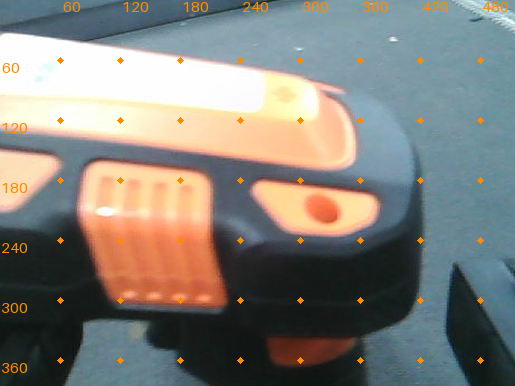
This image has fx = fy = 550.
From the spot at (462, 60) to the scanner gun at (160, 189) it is 463 mm.
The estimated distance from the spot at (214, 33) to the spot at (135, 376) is 460 mm.
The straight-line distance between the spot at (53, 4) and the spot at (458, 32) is 470 mm.
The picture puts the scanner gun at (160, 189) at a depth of 86 mm.
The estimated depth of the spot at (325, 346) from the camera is 115 mm.
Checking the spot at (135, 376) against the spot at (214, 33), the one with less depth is the spot at (135, 376).
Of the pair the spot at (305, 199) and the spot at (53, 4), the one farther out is the spot at (53, 4).
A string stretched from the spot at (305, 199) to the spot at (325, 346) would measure 33 mm.
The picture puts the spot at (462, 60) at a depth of 486 mm.
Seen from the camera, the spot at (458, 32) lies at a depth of 536 mm.
